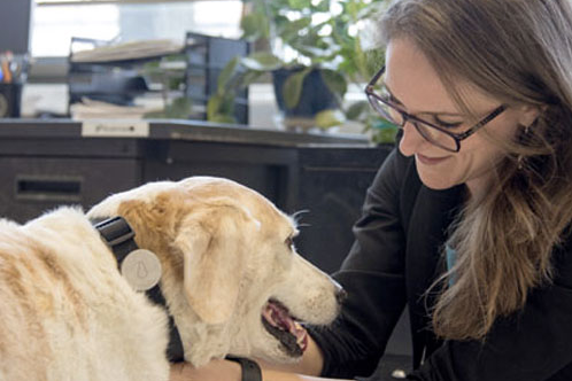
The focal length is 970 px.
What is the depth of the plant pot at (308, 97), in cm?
281.1
